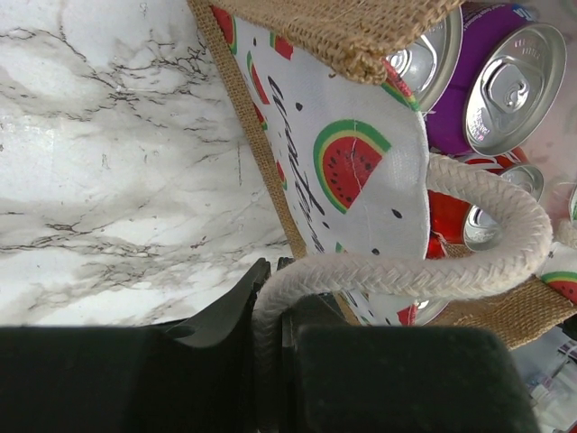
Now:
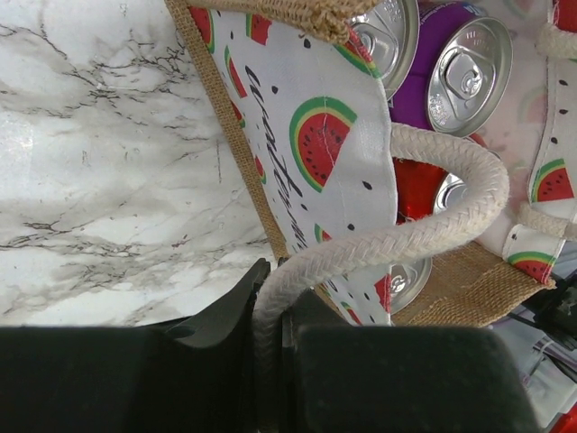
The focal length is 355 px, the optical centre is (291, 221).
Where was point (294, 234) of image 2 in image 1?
[314, 244]
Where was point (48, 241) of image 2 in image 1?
[69, 241]
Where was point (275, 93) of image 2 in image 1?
[299, 110]
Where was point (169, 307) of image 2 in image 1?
[187, 305]
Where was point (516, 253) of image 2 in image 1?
[551, 271]
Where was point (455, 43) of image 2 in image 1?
[502, 53]
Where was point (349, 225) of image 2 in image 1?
[373, 250]
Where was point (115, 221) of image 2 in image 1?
[135, 222]
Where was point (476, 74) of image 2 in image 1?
[522, 86]
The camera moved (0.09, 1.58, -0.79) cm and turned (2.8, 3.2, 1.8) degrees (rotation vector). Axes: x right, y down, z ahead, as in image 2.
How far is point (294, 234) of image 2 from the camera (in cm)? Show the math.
Match in image 1: (314, 244)
Lens distortion: small
Corrected for the turn = (314, 244) rotated by (-2.8, -3.2, -1.8) degrees = (295, 261)
Parallax in y = 261 - 234 = 27 px
Pixels from centre = 261 - 221 = 40 px
Depth = (focal length × move down - pixels from centre × move ahead) / parallax = (355 × 1.58 - 40 × (-0.79)) / 27 = (560.9 - (-31.6)) / 27 = 592.5 / 27 = 21.9 cm
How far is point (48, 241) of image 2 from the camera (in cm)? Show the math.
Match in image 1: (69, 241)
Lens distortion: small
Corrected for the turn = (69, 241) rotated by (-2.8, -3.2, -1.8) degrees = (40, 267)
Parallax in y = 267 - 241 = 26 px
Pixels from centre = 267 - 221 = 46 px
Depth = (focal length × move down - pixels from centre × move ahead) / parallax = (355 × 1.58 - 46 × (-0.79)) / 26 = (560.9 - (-36.34)) / 26 = 597.24 / 26 = 23.0 cm
